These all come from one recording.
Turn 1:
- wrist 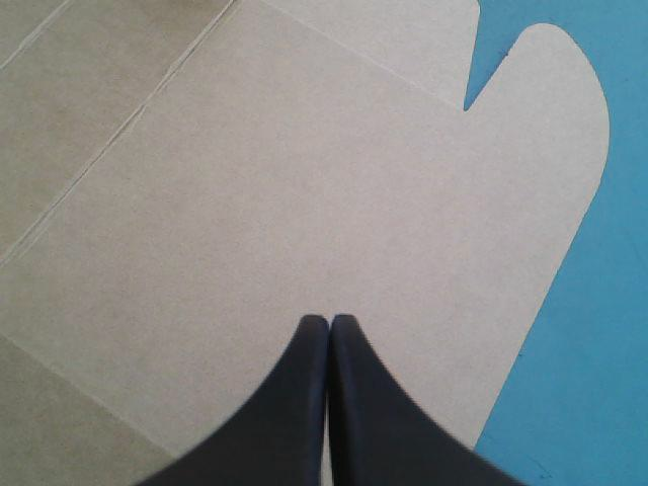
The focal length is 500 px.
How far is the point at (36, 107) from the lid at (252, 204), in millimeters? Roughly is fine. They're about 156 millimetres apart.
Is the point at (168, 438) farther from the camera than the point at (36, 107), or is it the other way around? The point at (36, 107) is further away.
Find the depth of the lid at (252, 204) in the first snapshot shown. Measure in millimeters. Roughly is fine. Roughly 318 millimetres.
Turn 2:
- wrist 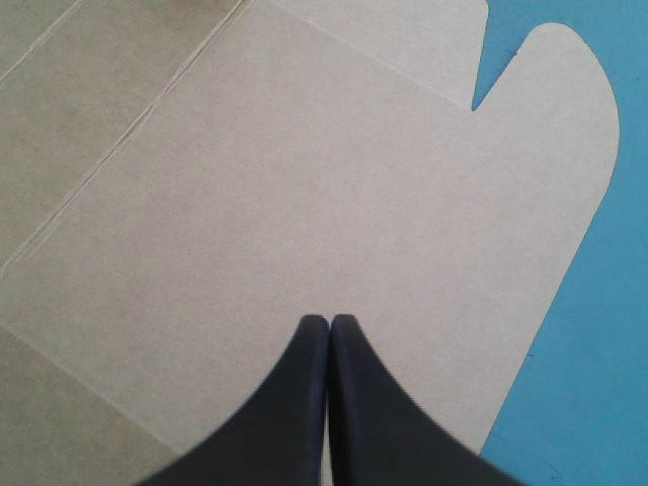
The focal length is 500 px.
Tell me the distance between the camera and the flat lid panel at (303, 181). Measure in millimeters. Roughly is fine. Somewhere near 325 millimetres.
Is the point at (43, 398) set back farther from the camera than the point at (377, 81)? no
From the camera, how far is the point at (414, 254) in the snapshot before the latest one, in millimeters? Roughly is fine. That's 314 millimetres.
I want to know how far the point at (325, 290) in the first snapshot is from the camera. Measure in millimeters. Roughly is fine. Looks like 303 millimetres.
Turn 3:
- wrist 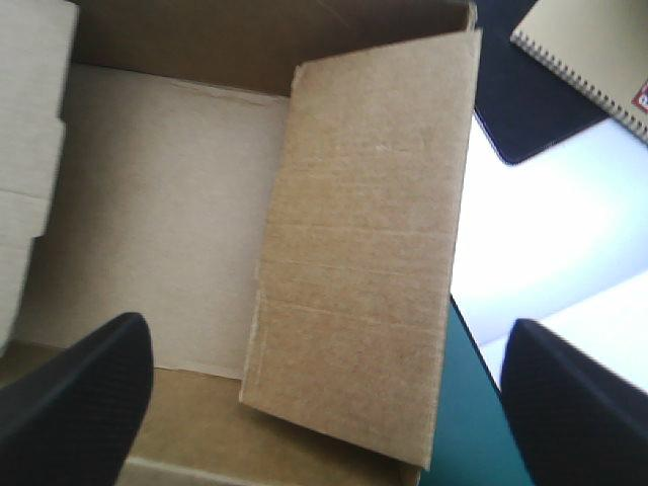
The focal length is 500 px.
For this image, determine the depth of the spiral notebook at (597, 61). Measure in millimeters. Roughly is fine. Depth: 434 millimetres.
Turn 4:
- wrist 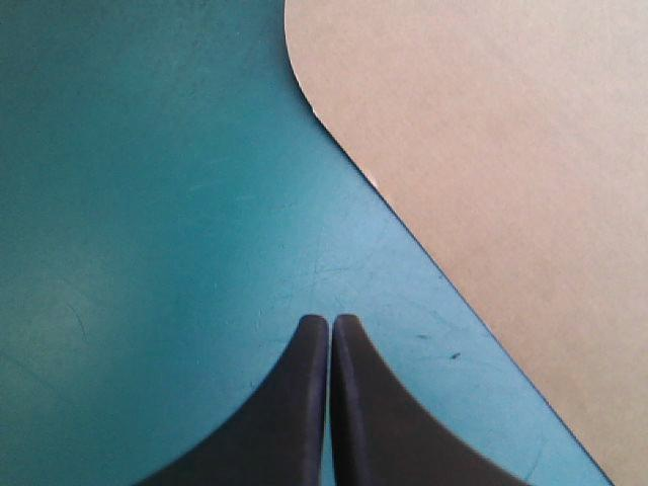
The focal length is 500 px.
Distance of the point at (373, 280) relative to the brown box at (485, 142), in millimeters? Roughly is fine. I'd say 106 millimetres.
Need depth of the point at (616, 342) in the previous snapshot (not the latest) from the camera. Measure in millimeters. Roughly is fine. Approximately 347 millimetres.
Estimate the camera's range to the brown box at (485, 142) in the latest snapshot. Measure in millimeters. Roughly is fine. Somewhere near 296 millimetres.
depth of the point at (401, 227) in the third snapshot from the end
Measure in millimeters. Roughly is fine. The point at (401, 227) in the third snapshot from the end sits about 318 millimetres away.
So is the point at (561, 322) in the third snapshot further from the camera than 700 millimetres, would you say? no
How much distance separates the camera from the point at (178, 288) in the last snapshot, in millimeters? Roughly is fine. The depth is 288 millimetres.
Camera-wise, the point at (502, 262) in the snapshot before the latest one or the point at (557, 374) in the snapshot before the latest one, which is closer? That's the point at (557, 374) in the snapshot before the latest one.
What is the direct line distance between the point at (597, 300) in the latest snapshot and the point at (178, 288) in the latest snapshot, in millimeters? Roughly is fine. About 228 millimetres apart.
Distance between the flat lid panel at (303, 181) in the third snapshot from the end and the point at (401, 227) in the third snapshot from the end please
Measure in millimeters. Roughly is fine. Approximately 70 millimetres.
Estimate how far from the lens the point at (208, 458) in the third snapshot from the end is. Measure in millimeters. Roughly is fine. I'd say 64 millimetres.
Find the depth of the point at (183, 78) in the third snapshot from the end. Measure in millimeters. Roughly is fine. 346 millimetres, roughly.
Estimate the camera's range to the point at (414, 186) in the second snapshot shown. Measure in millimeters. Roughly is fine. Somewhere near 327 millimetres.
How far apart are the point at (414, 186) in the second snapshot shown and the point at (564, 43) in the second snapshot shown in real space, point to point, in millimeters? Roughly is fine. Close to 163 millimetres.
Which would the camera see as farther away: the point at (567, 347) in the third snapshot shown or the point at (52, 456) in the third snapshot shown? I'd go with the point at (567, 347) in the third snapshot shown.
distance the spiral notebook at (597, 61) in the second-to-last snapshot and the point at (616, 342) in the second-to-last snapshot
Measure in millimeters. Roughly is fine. 240 millimetres or so.
